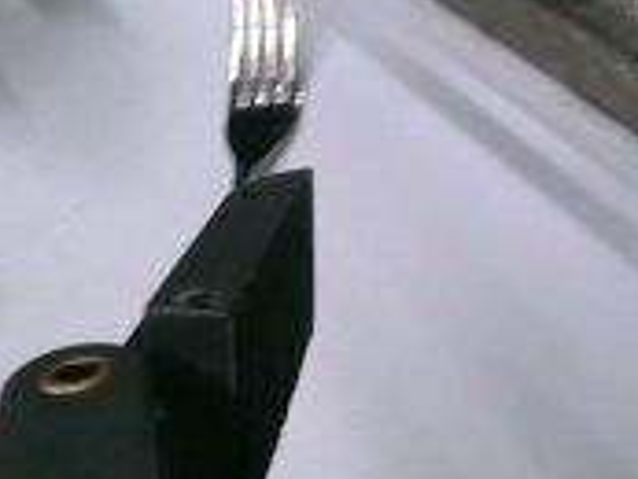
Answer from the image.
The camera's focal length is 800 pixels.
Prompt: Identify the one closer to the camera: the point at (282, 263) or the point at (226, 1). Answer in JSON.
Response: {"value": "point at (282, 263)"}

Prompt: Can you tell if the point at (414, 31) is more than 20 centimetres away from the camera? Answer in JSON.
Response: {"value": true}

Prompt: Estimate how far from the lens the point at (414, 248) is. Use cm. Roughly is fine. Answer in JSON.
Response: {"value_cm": 21}

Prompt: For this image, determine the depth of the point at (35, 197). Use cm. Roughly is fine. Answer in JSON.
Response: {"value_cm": 26}

